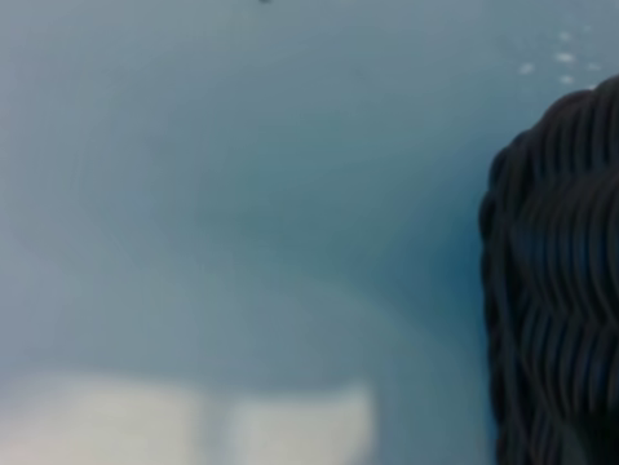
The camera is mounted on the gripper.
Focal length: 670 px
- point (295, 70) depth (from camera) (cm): 14
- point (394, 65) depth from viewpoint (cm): 15
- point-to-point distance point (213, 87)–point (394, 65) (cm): 4
